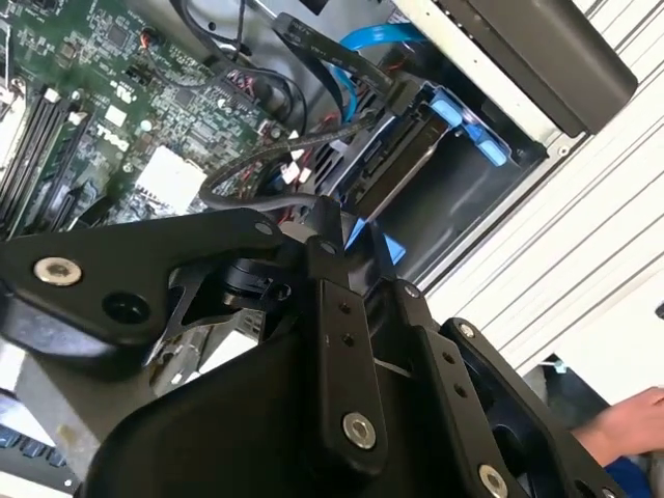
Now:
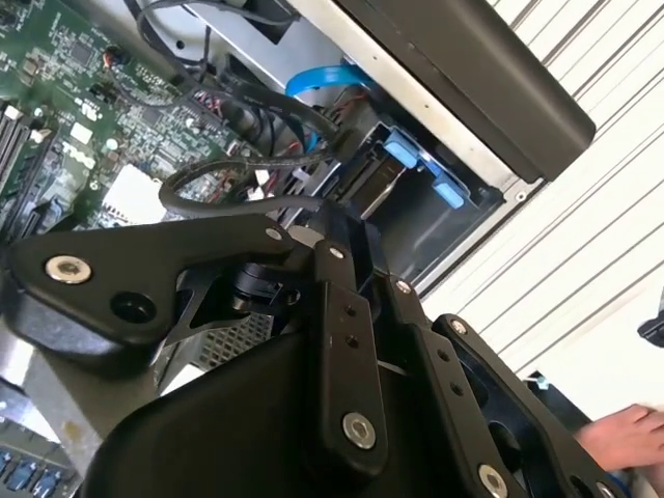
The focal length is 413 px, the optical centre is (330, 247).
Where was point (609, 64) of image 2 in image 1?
[632, 37]
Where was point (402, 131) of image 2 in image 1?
[447, 90]
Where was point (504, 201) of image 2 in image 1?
[547, 157]
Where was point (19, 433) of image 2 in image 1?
hidden
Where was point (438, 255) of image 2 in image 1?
[479, 215]
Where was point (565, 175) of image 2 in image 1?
[588, 150]
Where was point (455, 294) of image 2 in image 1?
[479, 272]
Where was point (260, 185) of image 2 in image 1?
[295, 159]
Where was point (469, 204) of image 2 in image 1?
[510, 163]
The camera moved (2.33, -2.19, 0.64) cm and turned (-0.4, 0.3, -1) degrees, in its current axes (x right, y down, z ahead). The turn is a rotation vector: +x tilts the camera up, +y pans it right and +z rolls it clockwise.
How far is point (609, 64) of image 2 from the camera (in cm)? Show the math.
Match in image 1: (632, 37)
Lens distortion: small
Without the rotation = (632, 37) rotated by (0.4, -0.3, 1) degrees = (633, 39)
Shift in y = 39 − 64 = -25 px
Pixels from centre = 39 − 247 = -208 px
Depth = (focal length × move down − pixels from centre × move ahead) / shift = (413 × (-2.19) − (-208) × 0.64) / (-25) = (-904.47 − (-133.12)) / (-25) = -771.35 / (-25) = 30.9 cm
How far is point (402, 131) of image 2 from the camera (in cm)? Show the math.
Match in image 1: (447, 90)
Lens distortion: small
Without the rotation = (447, 90) rotated by (0.4, -0.3, 1) degrees = (448, 89)
Shift in x = 448 − 402 = 46 px
Pixels from centre = 448 − 330 = 118 px
Depth = (focal length × move right − pixels from centre × move ahead) / shift = (413 × 2.33 − 118 × 0.64) / 46 = (962.29 − 75.52) / 46 = 886.77 / 46 = 19.3 cm
